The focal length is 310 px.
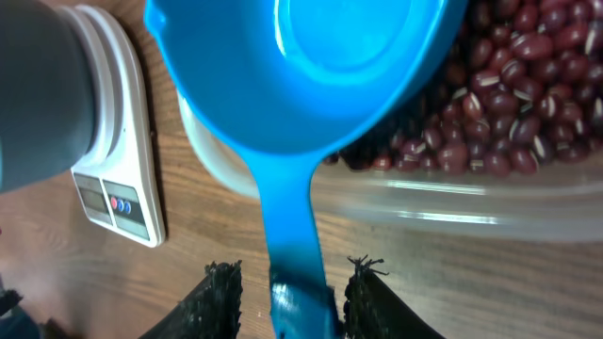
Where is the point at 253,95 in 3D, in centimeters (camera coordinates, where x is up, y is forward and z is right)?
(2.6, 10.8, -1.6)

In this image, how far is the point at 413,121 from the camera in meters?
0.095

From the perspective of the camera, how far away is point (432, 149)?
9.4 centimetres

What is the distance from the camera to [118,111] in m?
0.253

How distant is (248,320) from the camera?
0.245m

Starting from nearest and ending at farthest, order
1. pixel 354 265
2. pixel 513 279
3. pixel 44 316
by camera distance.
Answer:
pixel 513 279
pixel 354 265
pixel 44 316

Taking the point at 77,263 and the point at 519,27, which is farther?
the point at 77,263

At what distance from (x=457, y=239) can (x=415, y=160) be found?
7.0 cm

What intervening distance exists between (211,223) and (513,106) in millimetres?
222

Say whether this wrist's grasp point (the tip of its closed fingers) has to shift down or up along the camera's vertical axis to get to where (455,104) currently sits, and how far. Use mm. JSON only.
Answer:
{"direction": "up", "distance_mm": 54}

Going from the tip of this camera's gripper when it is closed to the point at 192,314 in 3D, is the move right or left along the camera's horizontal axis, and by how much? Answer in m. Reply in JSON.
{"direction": "left", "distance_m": 0.021}

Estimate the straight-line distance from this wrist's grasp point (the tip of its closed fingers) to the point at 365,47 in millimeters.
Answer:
80

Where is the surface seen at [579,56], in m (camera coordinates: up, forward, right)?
(0.029, 0.078, 0.072)

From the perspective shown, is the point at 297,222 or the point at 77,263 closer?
the point at 297,222

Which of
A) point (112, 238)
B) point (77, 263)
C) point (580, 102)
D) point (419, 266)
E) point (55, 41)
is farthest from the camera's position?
point (77, 263)

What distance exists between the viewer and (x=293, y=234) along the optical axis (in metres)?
0.087

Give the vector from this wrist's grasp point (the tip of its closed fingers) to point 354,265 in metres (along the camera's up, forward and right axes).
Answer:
(-0.022, 0.085, 0.033)

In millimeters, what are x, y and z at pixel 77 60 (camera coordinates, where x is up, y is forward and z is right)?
(80, 225, -165)

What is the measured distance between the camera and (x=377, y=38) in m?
0.101

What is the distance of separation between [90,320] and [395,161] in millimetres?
563

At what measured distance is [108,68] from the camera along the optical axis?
0.242 metres

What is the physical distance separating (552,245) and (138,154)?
0.921ft

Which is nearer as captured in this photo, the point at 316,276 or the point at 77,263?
the point at 316,276

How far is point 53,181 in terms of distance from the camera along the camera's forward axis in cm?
45.7

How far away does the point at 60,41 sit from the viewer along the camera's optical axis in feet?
0.714

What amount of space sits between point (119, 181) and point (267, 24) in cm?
24.0
